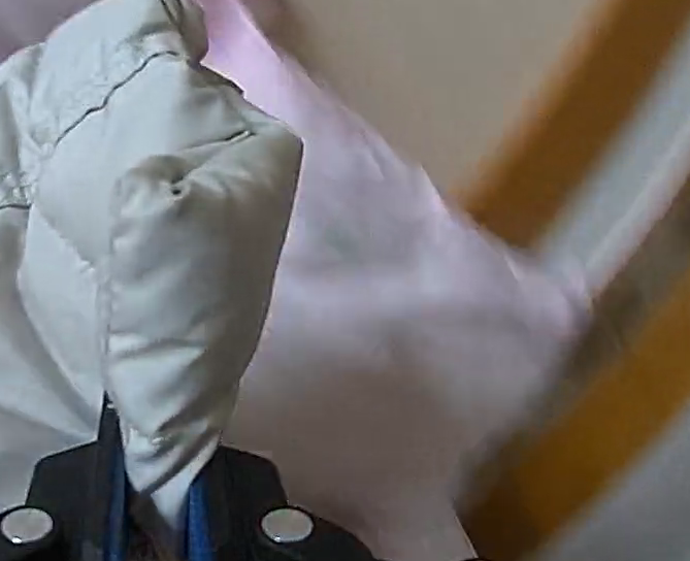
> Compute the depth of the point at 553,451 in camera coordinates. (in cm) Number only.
186.6
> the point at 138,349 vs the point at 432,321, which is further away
point at 432,321
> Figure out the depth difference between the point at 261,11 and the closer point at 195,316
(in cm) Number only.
34.3
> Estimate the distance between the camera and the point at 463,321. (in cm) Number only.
57.1
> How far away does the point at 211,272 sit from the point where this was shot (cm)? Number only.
8.2
